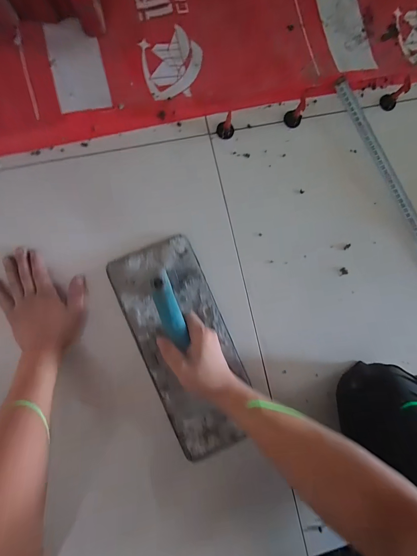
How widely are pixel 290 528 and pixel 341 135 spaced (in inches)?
27.19

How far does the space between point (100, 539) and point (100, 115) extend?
0.629 metres

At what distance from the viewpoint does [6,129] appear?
44.6 cm

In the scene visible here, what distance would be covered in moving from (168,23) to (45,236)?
42.2 cm

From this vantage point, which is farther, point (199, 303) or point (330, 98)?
point (330, 98)

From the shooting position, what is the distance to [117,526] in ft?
1.302

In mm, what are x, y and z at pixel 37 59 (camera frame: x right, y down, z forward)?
(-275, -351, 445)

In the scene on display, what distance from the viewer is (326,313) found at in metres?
0.497

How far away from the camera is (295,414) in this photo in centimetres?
34.5

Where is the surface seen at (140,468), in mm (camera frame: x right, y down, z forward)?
(-111, 309, 450)

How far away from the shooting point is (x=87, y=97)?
1.479 feet

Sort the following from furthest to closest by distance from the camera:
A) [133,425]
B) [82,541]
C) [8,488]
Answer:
[133,425] > [82,541] > [8,488]

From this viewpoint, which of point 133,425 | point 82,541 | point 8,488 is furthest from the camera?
point 133,425

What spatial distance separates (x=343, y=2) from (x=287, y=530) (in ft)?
3.146

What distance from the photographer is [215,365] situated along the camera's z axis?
364 mm

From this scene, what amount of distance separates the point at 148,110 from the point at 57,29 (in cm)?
19.6

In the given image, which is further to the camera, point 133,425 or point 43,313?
point 133,425

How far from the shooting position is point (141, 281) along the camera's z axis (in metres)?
0.449

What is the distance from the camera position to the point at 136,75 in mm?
463

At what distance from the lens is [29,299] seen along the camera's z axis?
0.414 meters

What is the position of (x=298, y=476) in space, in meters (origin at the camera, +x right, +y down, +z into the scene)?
(0.101, 0.224, 0.312)

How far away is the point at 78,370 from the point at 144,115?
17.03 inches

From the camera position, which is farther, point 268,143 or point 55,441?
point 268,143
